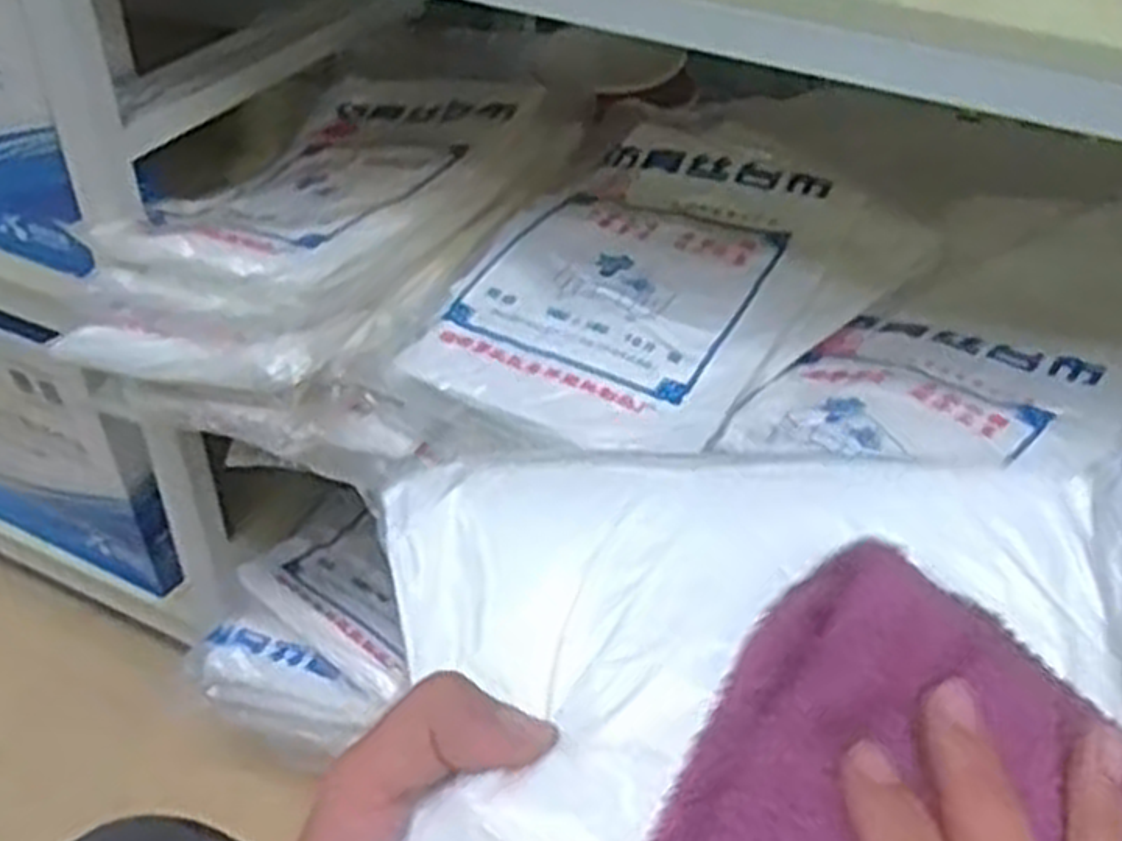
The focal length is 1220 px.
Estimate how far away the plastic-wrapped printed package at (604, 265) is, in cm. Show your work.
Edges: (739, 139), (529, 428)
Actual size ≈ 25.2 cm
Apparent size = √((739 − 529)² + (428 − 139)²) = 357 px
Depth = focal length × actual size / apparent size = 1220 × 25.2 / 357 = 86.1 cm
